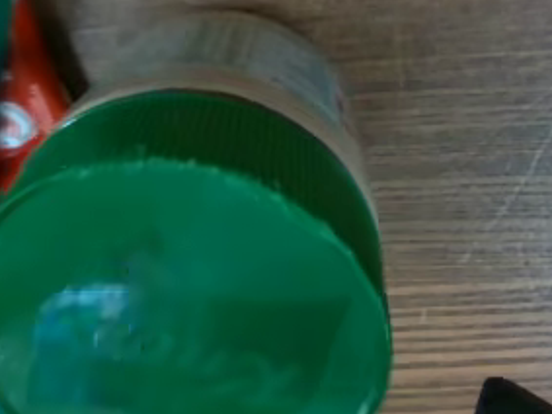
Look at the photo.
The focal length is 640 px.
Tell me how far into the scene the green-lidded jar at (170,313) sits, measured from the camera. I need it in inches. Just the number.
3.6
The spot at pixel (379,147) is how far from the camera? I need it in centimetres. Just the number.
16.8
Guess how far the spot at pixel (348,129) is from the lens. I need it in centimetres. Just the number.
12.7
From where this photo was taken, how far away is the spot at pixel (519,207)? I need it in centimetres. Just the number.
17.5
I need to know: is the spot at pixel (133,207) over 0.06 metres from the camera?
yes
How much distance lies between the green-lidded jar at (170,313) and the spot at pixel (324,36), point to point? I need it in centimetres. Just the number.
8.9
